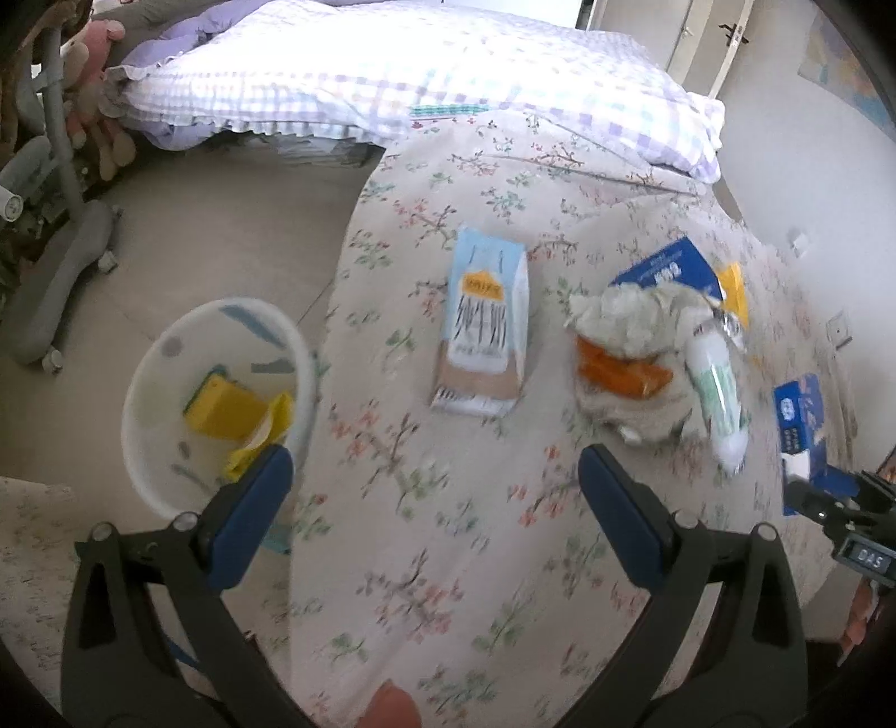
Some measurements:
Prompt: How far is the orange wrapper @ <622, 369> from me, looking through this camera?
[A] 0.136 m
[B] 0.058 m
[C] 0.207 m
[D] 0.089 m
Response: C

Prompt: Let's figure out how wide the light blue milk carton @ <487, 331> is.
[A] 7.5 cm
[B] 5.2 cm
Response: B

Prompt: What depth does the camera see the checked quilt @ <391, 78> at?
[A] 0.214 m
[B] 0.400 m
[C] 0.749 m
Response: B

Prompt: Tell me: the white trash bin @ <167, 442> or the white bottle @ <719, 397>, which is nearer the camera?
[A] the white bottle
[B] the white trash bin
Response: A

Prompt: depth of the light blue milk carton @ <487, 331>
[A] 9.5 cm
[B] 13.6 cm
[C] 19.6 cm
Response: C

